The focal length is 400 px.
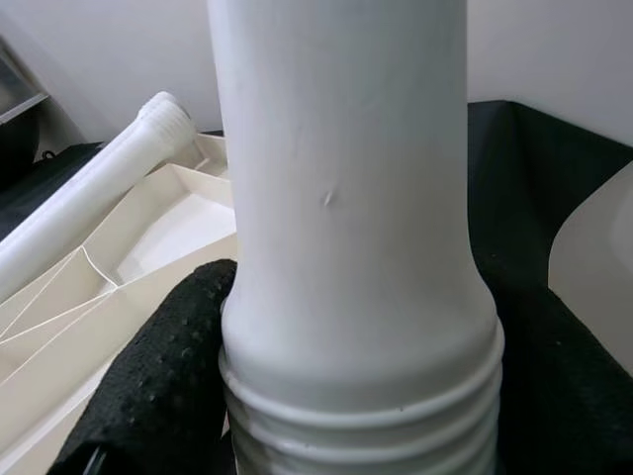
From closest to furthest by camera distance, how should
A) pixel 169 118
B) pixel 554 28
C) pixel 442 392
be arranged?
pixel 442 392 → pixel 554 28 → pixel 169 118

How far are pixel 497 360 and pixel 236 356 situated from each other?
41 millimetres

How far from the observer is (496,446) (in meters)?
0.066

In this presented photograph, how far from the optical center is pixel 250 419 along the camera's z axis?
0.206ft

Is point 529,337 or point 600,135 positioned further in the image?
point 600,135

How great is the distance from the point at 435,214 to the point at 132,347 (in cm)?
5.1

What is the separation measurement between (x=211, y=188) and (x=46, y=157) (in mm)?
619

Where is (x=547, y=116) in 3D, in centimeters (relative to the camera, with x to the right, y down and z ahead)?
(18.3, -9.8, 31.9)

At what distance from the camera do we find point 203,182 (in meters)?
0.368

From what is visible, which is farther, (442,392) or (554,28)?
(554,28)

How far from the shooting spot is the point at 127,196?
37.1 centimetres

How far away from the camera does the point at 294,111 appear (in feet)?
0.187

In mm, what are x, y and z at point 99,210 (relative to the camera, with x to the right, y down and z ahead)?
(-202, -26, 367)

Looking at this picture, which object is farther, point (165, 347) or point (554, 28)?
point (554, 28)

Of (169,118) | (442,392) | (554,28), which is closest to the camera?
(442,392)

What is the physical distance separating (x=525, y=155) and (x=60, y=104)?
818mm

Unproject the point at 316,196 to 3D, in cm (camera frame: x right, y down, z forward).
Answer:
(0.0, -0.6, 5.7)

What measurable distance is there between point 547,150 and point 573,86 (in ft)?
0.167

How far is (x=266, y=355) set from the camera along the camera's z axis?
6.0 cm

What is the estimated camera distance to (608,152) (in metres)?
0.321

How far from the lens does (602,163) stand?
328mm

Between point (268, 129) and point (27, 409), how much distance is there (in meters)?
0.279

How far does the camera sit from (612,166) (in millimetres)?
329
